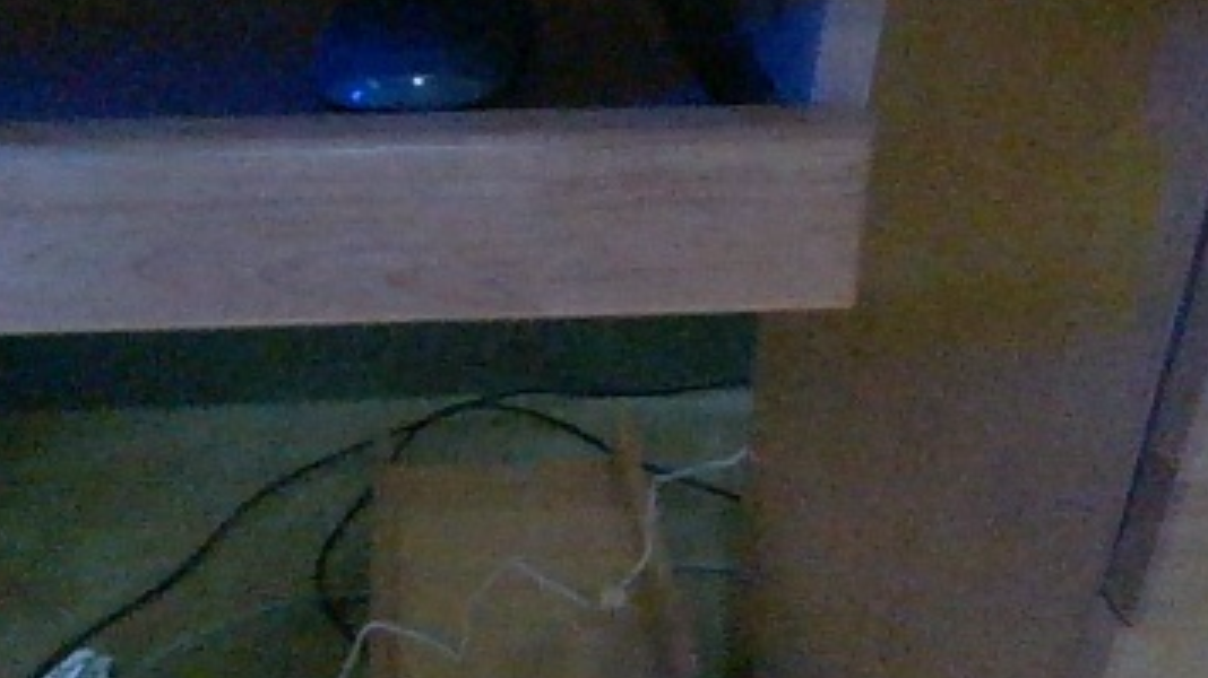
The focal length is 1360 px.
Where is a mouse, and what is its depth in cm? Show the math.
Location: (408, 76)
Edges: (317, 49), (527, 49)
Apparent size = 527 − 317 = 210 px
Actual size ≈ 5.1 cm
Depth = focal length × actual size ÷ apparent size = 1360 × 5.1 ÷ 210 = 33.0 cm
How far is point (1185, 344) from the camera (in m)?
0.389
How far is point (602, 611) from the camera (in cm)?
132.2
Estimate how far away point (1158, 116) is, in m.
0.385
